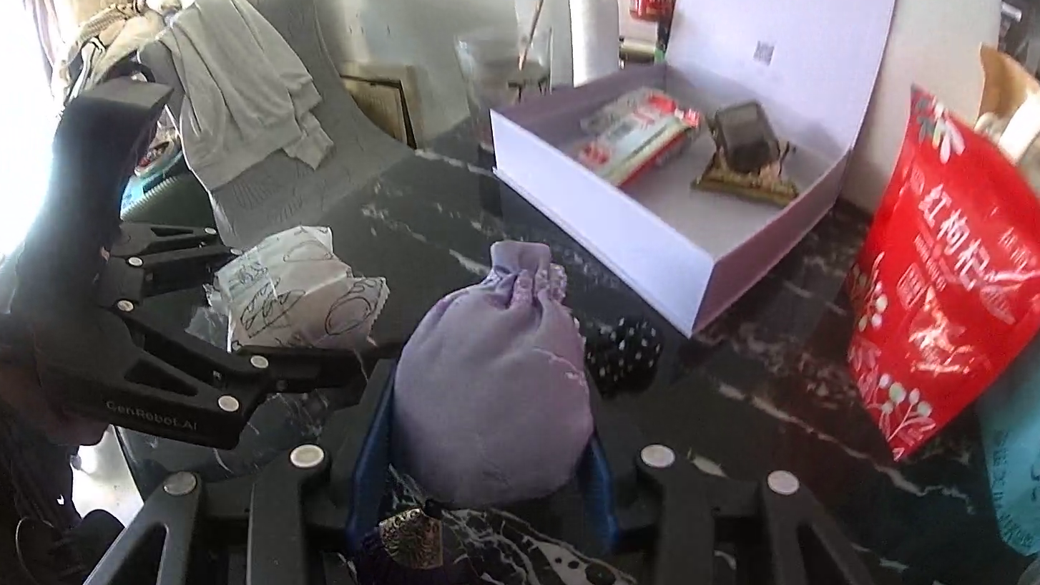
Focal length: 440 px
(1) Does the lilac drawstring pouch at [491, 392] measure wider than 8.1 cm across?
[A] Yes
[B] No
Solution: [B] No
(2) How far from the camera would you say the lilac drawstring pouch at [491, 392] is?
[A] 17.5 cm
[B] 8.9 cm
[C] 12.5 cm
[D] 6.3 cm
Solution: [B] 8.9 cm
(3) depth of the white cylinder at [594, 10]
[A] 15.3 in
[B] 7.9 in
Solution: [A] 15.3 in
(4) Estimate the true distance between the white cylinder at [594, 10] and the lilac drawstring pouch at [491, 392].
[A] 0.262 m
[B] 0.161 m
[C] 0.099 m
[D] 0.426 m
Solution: [D] 0.426 m
